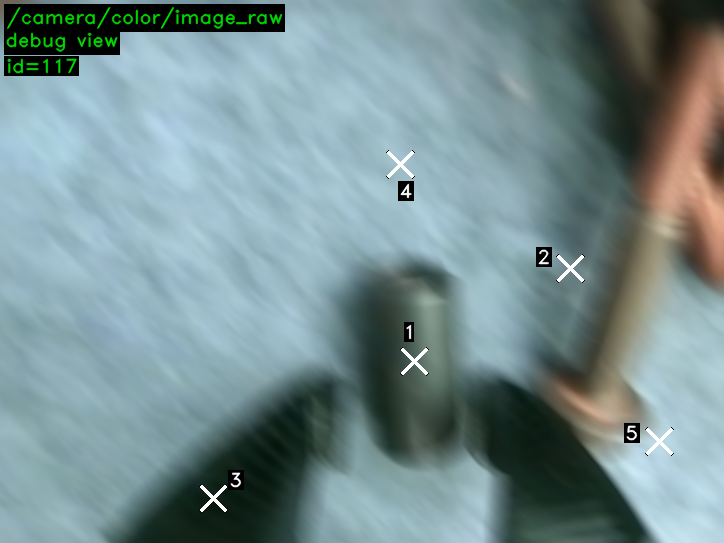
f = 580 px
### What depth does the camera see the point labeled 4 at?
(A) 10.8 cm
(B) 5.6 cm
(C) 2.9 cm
(A)

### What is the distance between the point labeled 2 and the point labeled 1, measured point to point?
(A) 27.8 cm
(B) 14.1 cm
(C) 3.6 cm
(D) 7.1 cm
(C)

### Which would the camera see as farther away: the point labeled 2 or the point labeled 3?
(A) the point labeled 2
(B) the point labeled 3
(A)

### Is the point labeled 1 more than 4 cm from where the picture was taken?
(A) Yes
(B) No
(A)

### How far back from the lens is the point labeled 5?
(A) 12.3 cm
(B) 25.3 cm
(A)

